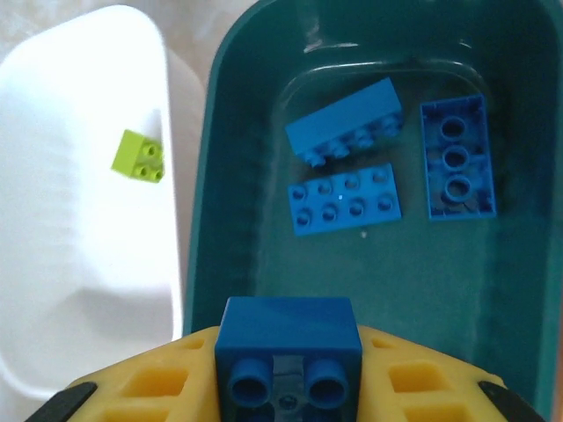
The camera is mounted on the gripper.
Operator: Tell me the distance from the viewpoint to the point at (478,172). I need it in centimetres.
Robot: 18.4 centimetres or so.
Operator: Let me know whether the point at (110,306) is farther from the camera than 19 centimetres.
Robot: Yes.
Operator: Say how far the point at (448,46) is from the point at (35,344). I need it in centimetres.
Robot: I'd say 33.9 centimetres.
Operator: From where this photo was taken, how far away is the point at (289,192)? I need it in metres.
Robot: Around 0.213 metres.
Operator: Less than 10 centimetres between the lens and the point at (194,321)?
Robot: No.
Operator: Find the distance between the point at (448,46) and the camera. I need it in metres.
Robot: 0.194 metres, roughly.
